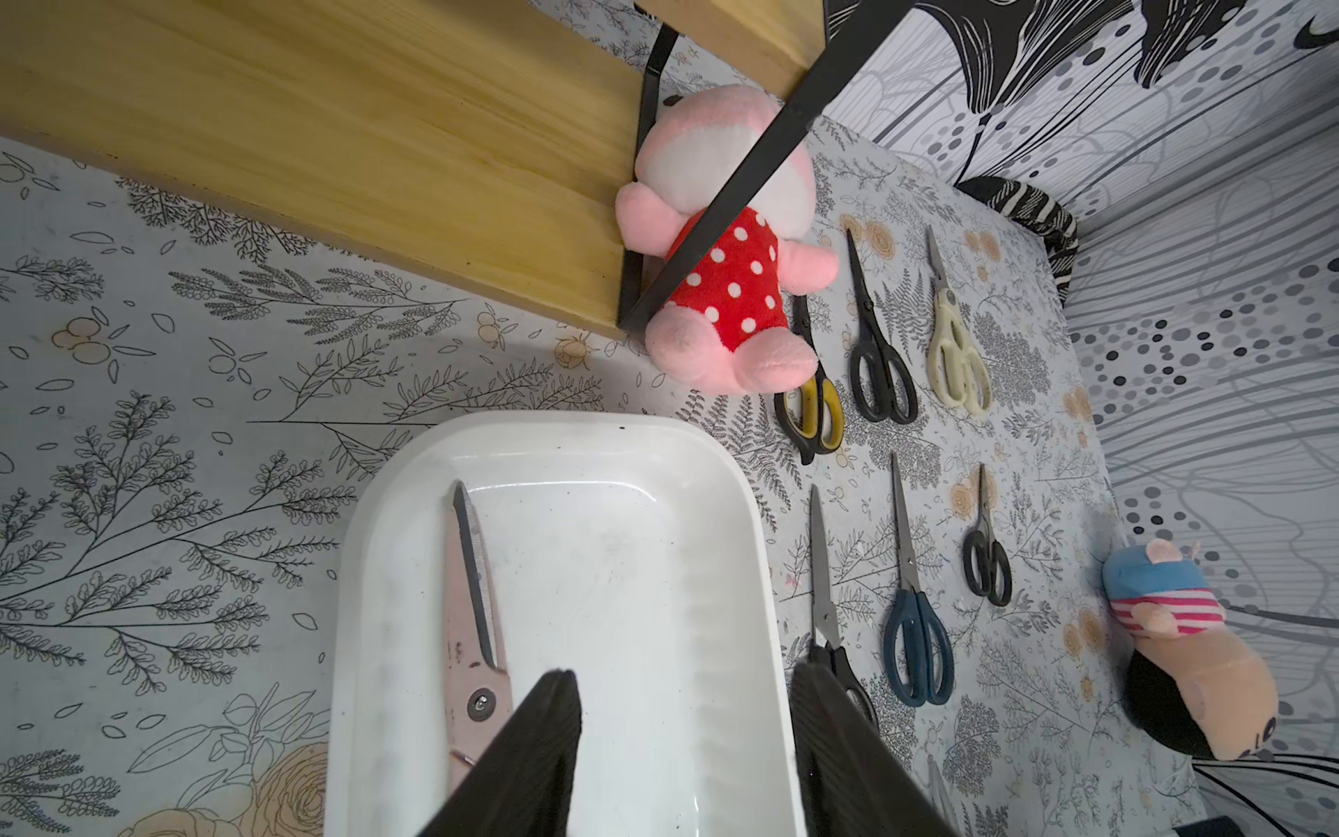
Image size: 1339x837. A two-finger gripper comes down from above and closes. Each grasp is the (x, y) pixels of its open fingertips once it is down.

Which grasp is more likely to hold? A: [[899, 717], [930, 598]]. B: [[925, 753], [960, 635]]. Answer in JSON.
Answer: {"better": "A", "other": "slips"}

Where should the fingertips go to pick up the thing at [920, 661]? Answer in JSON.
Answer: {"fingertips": [[870, 659], [938, 607]]}

